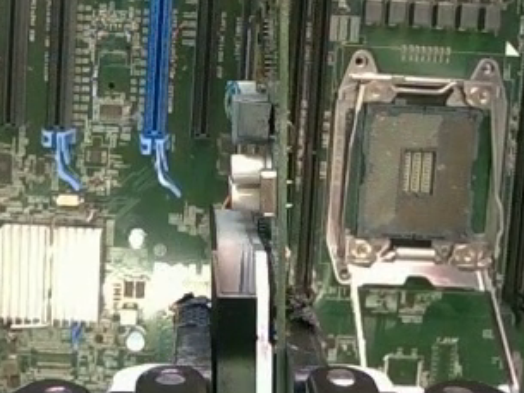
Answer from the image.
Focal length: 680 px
For the open CPU socket to get to the green motherboard at pixel (x=90, y=124), it must be dragged across the image to the left.
The green motherboard at pixel (x=90, y=124) sits, compared with the gpu, to the left in the photo.
the gpu is the destination; in depth from the camera, the open CPU socket goes closer
toward the green motherboard at pixel (x=90, y=124), the camera-relative depth direction for the gpu: farther
Along the image's vertical axis, the gpu is displaced from the open CPU socket in this direction: down.
